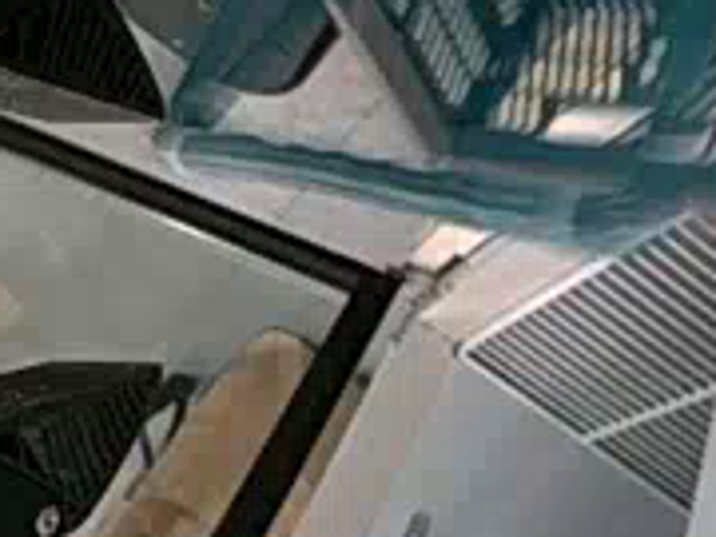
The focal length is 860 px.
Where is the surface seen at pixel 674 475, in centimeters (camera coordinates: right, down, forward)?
(33.2, 21.7, 87.9)

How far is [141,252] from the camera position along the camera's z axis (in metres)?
0.946

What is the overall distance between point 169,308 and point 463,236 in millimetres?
312

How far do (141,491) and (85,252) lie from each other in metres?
0.278

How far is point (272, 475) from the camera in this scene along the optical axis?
0.790 m

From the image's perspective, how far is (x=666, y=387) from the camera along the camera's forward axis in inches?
30.92

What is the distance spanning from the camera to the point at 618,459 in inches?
35.69

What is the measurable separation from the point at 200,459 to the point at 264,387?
90 mm

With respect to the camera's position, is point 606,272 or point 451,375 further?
point 451,375

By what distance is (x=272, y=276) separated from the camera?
0.931 metres

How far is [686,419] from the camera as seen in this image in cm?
80.5

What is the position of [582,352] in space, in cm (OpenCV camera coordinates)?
(21.5, 7.9, 80.6)

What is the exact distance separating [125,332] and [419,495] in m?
0.337

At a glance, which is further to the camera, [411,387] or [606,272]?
[411,387]

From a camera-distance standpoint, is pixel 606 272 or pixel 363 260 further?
pixel 363 260

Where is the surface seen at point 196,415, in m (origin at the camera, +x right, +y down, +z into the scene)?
(-0.151, 0.140, 0.844)

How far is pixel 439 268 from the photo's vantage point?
90.2 cm

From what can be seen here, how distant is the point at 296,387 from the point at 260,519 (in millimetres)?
134

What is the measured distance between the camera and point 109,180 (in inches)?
38.48

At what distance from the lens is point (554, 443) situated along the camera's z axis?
0.899m

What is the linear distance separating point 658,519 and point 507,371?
0.771 ft
